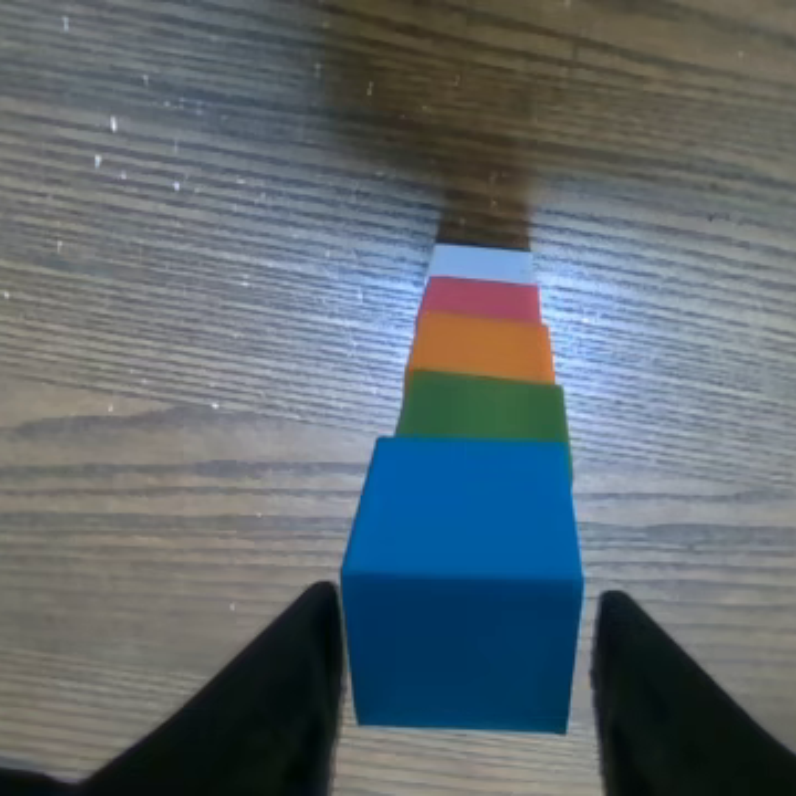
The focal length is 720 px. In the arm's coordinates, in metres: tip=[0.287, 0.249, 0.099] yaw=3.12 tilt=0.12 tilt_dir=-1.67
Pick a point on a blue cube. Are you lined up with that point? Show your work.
Blue cube: pixel (465, 531)
Where the gripper would land: (470, 619)
Error right in the picture ≈ 0.001 m
Error up in the picture ≈ 0.019 m
Picture right, in the arm's axes = (cos(yaw), sin(yaw)) = (cos(3.12), sin(3.12)) = (-1.000, 0.022)
Picture up, in the arm's axes = (-sin(yaw), cos(yaw)) = (-0.022, -1.000)
Move = error right × picture right + error up × picture up = 0.001 × (-1.000, 0.022) + 0.019 × (-0.022, -1.000) = (-0.001, -0.019) m
Target = tip + move = (0.287, 0.249) + (-0.001, -0.019) = (0.286, 0.230) m
Distance to move = √((-0.001)² + (-0.019)²) = 0.019 m
Lined up (within 0.02 m)? 0.019 < 0.02, so yes
